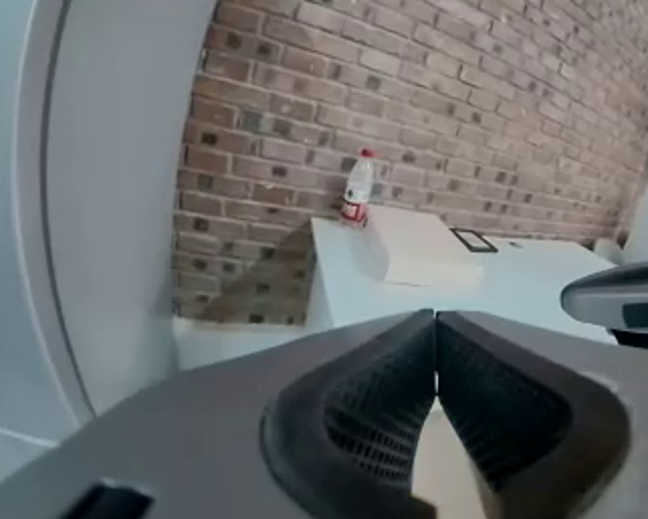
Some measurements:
Prompt: Is the point at (376, 332) nearer to the camera than the point at (469, 204), or the other way round?
A. the point at (376, 332) B. the point at (469, 204)
Response: A. the point at (376, 332)

Prompt: Tell me the distance between the point at (376, 332) and the point at (499, 23).
A. 211.1 cm B. 101.9 cm
Response: B. 101.9 cm

Prompt: Farther one, the point at (632, 166) or the point at (180, 168)?
A. the point at (180, 168) B. the point at (632, 166)
Response: B. the point at (632, 166)

